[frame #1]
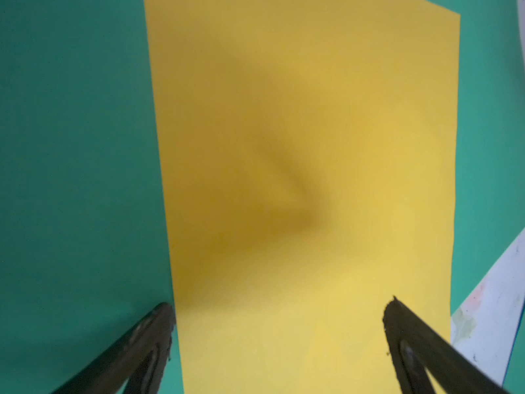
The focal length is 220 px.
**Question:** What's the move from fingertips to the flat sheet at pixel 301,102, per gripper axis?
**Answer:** 1.0 centimetres right, 7.5 centimetres up and 5.9 centimetres forward.

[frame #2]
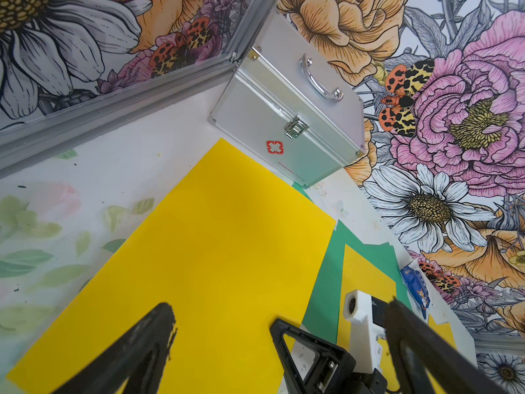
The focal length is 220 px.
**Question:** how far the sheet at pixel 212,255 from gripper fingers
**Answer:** Estimated at 16.3 centimetres.

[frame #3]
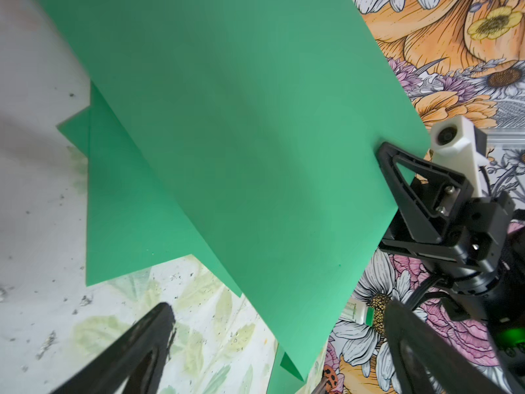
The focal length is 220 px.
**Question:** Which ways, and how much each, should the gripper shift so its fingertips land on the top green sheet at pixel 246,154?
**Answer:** Shift 2.2 centimetres left, 4.5 centimetres up and 6.9 centimetres forward.

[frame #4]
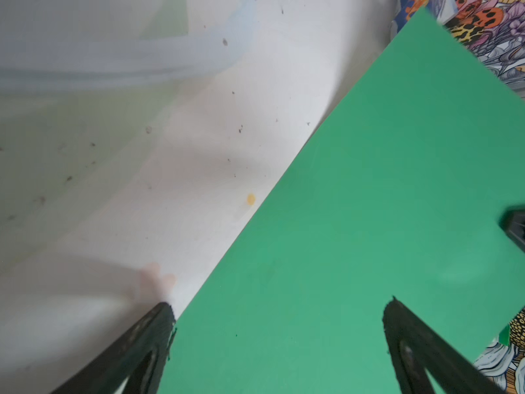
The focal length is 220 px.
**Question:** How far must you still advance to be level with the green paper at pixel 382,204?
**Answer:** Roughly 7.7 centimetres ahead of the tips.

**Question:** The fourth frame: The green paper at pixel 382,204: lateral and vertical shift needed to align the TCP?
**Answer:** 7.3 centimetres right and 0.7 centimetres up to line up with the green paper at pixel 382,204.

